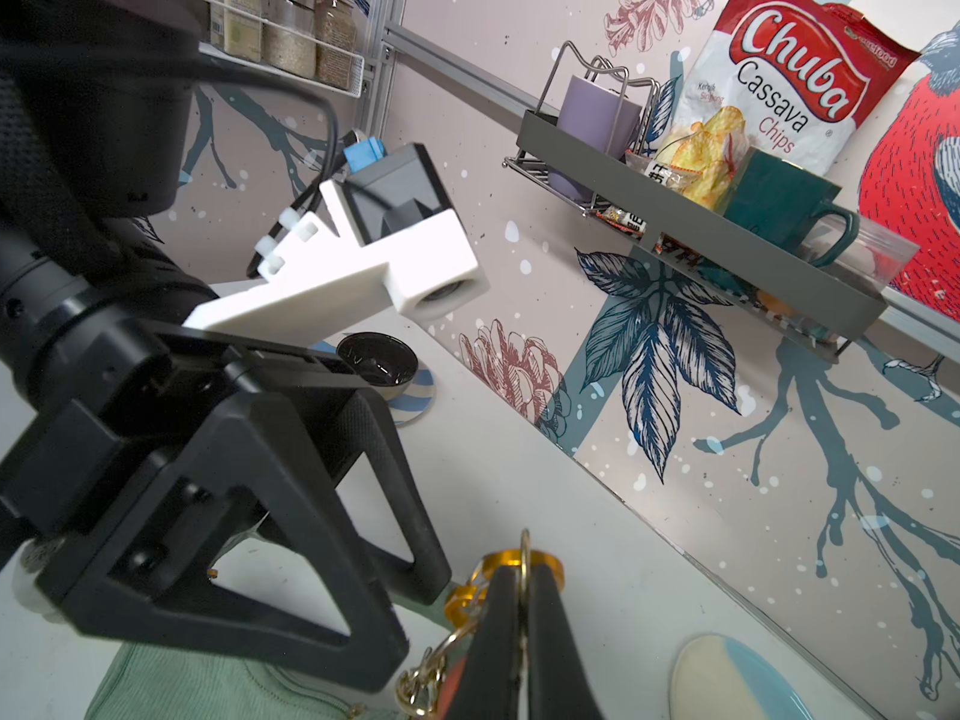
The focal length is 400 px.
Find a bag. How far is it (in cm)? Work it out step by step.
Position in the image: (792, 61)
Edges: (700, 54), (877, 102)
Span in the image = √((877 - 700)² + (102 - 54)²) = 183 px
Actual span ≈ 17.3 cm
Depth = focal length × actual span / span in the image = 400 × 17.3 / 183 = 37.8 cm
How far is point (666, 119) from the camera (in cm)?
53.8
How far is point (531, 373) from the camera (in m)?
0.74
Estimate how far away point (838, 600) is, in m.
0.57
